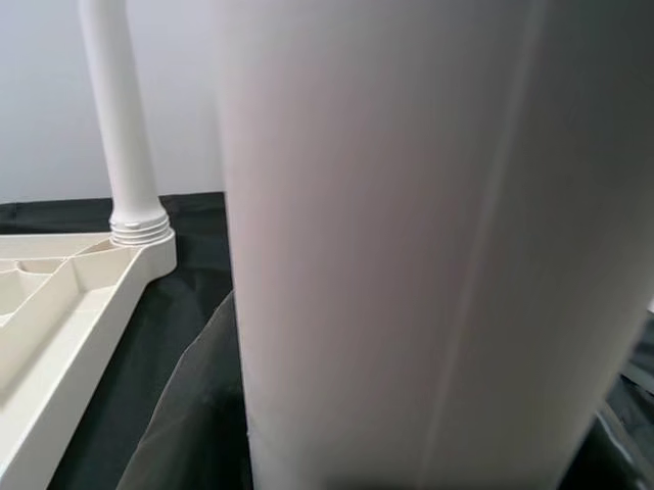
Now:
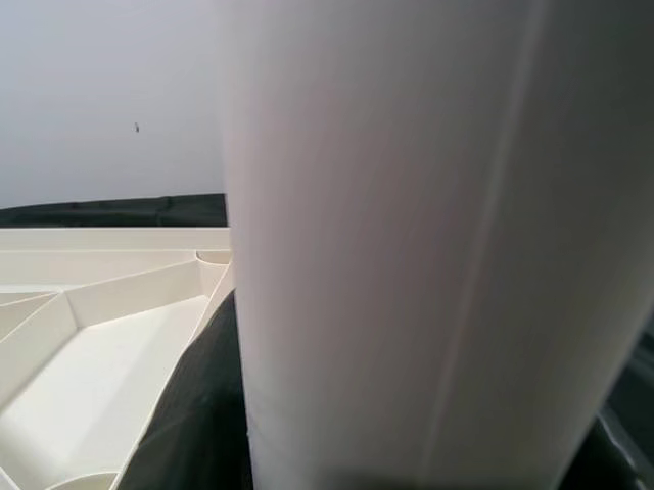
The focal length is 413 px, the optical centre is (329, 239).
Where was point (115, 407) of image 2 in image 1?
out of view
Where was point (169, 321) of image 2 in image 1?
out of view
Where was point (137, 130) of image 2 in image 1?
out of view
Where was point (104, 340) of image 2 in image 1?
out of view
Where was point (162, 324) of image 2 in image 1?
out of view
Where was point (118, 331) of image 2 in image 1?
out of view
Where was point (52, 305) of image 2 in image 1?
out of view
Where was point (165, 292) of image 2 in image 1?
out of view
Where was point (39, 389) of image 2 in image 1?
out of view
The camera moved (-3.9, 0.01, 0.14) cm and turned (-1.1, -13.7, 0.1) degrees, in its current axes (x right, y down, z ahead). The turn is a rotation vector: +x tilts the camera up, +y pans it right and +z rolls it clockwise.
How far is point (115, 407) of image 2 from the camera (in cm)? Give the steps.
Same point in image 1: out of view, so can't triangulate
Estimated depth: about 23.4 cm
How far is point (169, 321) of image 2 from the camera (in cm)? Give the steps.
Same point in image 1: out of view, so can't triangulate
Estimated depth: about 32.0 cm
